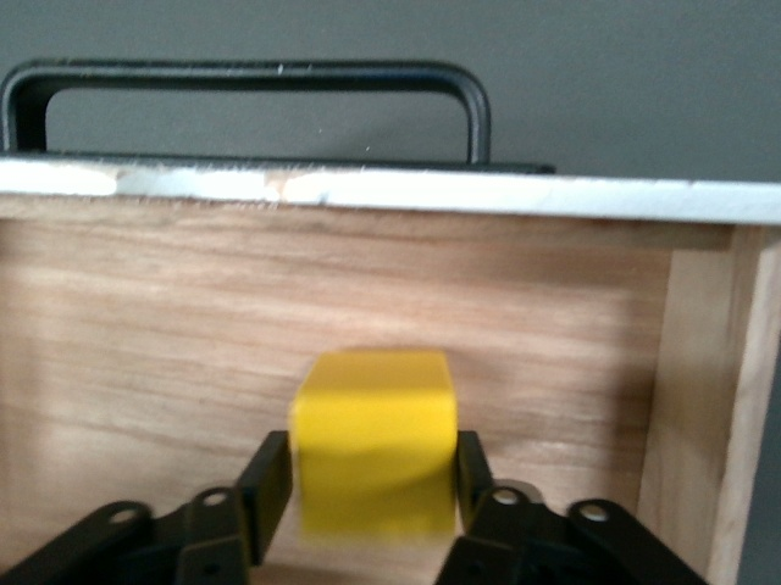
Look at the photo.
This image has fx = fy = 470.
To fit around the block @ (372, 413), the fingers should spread 4.9cm.
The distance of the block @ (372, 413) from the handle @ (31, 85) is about 15.3cm.
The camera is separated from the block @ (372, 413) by 14.4cm.
